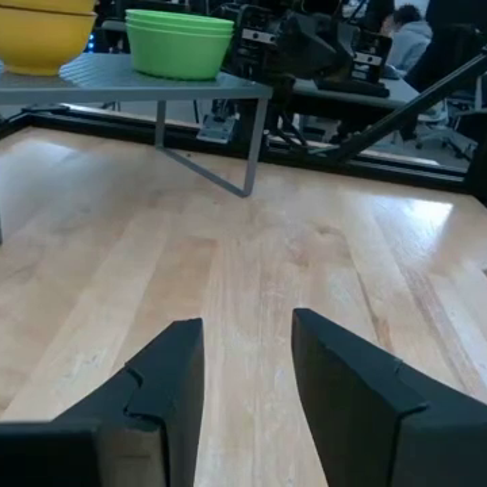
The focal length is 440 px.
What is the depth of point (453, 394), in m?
0.063
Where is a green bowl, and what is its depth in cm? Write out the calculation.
Location: (173, 54)
Edges: (131, 49), (222, 58)
Apparent span = sqrt((222 - 131)^2 + (58 - 49)^2) = 91 px
Physical span: about 9.6 cm
Distance from the camera = focal length * physical span / apparent span = 440 * 9.6 / 91 = 46.4 cm
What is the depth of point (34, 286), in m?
0.343
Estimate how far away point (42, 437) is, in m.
0.035
